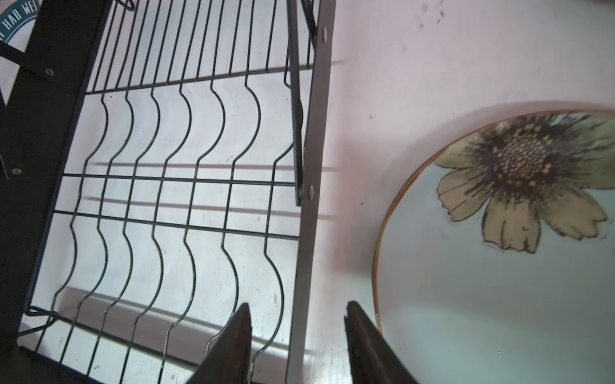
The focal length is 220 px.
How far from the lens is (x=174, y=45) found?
216 mm

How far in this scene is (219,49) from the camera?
8.04 inches

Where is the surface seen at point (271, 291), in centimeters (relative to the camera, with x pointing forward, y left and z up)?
(16.3, 1.8, -7.1)

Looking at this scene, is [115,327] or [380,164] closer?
[380,164]

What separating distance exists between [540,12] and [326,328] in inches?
10.27

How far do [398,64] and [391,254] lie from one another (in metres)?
0.142

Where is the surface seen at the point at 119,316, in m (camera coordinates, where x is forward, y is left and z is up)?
(0.191, 0.155, -0.104)

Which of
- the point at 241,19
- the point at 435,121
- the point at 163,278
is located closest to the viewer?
the point at 435,121

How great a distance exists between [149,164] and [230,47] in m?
0.128

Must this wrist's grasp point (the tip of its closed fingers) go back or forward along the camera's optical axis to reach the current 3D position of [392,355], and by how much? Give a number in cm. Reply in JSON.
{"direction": "back", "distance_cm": 3.0}

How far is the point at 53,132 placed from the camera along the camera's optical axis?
23.1cm

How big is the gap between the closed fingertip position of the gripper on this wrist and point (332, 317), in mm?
72

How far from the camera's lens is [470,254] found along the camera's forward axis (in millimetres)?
137

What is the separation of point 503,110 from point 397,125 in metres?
0.069

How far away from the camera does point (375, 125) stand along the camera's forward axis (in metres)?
0.171

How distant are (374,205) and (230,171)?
117 mm

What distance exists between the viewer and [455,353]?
13.3 centimetres

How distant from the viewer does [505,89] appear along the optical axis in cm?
15.2

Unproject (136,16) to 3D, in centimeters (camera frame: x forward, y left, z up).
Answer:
(25.2, 18.6, 19.4)

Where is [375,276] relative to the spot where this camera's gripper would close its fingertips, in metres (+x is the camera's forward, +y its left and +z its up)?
(0.037, -0.050, 0.002)

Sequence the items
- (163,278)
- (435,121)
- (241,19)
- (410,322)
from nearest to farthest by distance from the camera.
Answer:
(410,322) → (435,121) → (163,278) → (241,19)

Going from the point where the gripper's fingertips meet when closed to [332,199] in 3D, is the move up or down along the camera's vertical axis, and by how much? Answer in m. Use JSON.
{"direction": "up", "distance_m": 0.044}

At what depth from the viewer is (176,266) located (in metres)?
0.180

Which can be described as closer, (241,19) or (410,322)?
(410,322)

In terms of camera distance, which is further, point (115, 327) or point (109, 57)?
point (109, 57)

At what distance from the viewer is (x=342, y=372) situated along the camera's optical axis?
14.5 cm

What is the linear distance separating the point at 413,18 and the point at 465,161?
0.413ft
